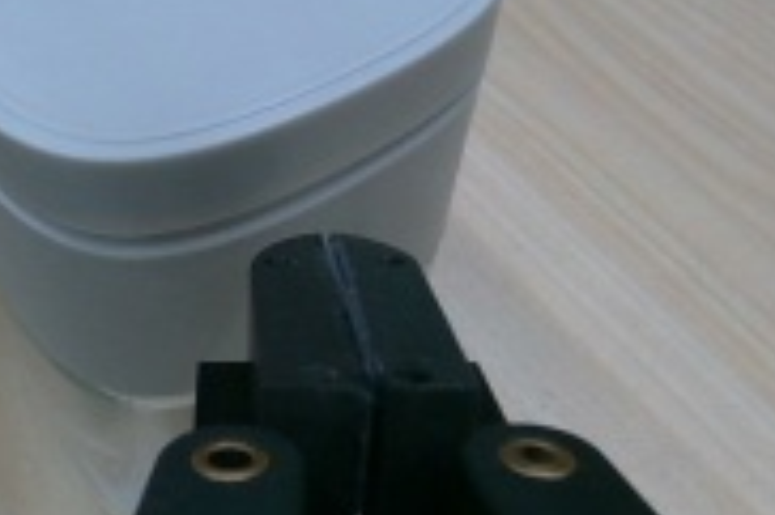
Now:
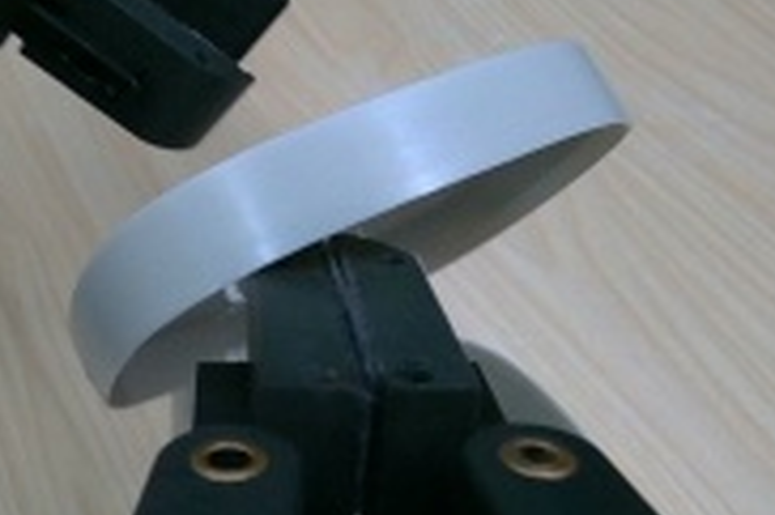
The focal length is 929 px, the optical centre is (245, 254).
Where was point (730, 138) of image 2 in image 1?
out of view
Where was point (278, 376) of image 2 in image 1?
on the gripper
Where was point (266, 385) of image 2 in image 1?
on the gripper
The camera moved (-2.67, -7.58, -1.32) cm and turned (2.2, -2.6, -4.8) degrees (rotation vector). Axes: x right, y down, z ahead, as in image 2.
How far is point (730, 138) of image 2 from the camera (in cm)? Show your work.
Same point in image 1: out of view, so can't triangulate
Estimated depth ~ 35.0 cm
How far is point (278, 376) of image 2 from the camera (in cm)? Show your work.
Same point in image 1: it moves with the camera, so can't triangulate
Estimated depth ~ 8.0 cm
